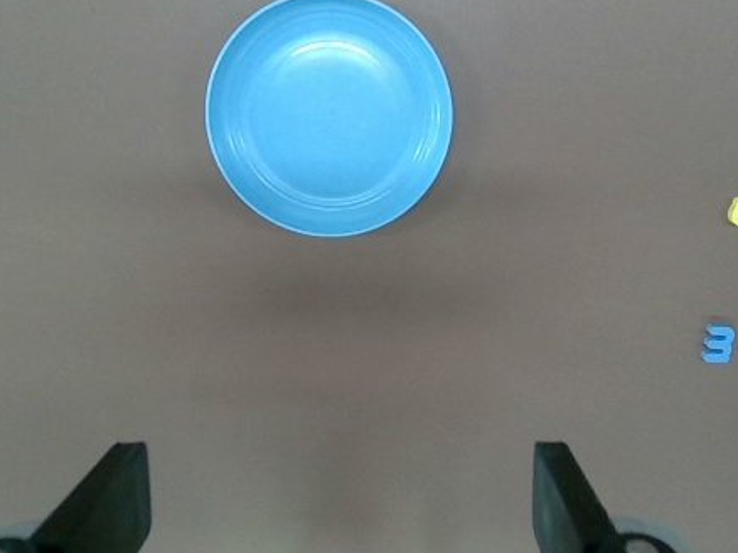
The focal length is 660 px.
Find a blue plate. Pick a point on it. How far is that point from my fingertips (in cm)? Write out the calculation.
Where the fingertips would meet: at (343, 456), depth ≈ 16.4 cm
Blue plate: at (329, 91), depth ≈ 53.7 cm
Forward = object depth − fingertip depth = 53.7 − 16.4 = 37.3 cm
Right of the fingertips ≈ -3.5 cm
Down from the fingertips ≈ -15.9 cm
Distance = √(forward² + right² + down²) = √(37.3² + (-3.5)² + (-15.9)²) = 40.7 cm
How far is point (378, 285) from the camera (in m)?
0.587
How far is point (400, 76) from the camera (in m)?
0.534
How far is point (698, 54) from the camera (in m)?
0.544
